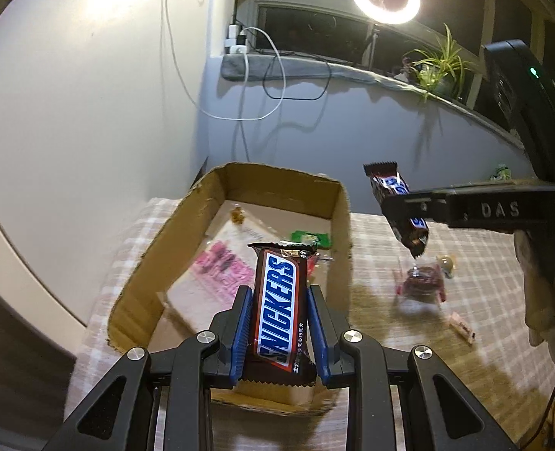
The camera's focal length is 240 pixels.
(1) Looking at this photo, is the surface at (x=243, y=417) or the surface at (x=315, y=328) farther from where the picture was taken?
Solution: The surface at (x=243, y=417).
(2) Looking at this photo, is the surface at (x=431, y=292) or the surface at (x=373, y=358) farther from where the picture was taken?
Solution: The surface at (x=431, y=292).
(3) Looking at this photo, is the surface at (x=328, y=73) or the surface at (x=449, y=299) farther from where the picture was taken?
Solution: The surface at (x=328, y=73).
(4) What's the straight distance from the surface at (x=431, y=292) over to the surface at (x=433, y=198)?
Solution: 17.3 cm.
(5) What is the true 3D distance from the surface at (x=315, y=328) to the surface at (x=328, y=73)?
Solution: 65.6 cm.
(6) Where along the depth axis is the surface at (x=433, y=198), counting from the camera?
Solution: 12.0 cm.
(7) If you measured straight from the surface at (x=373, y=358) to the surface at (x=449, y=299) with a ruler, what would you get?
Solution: 27.4 cm.
